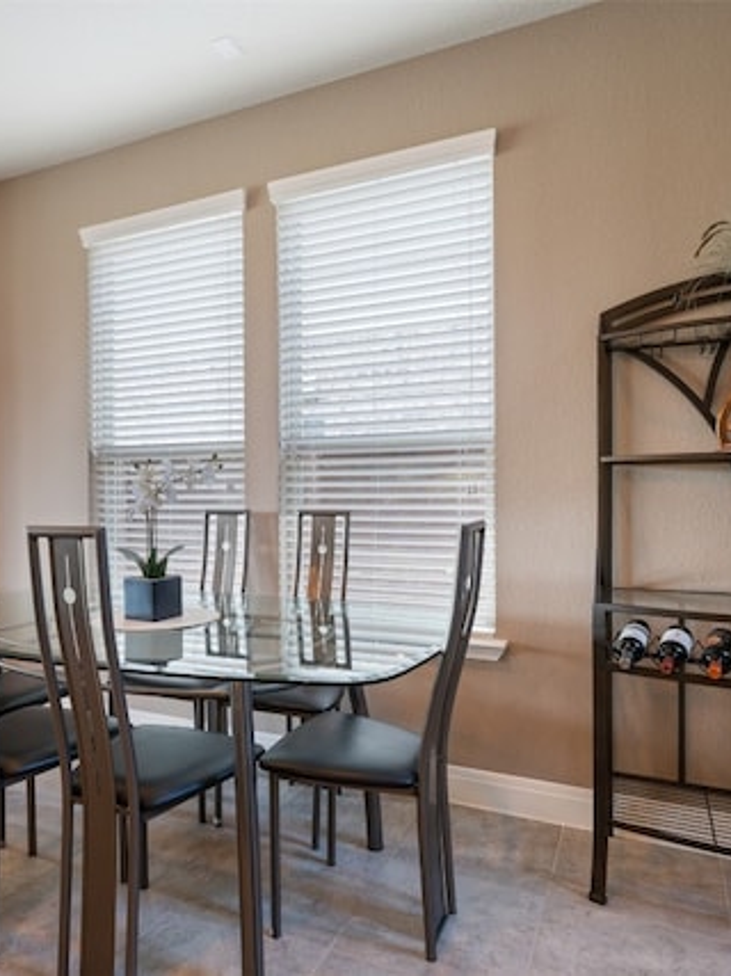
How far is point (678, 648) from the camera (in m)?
2.000
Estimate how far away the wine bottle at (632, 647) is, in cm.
209.6
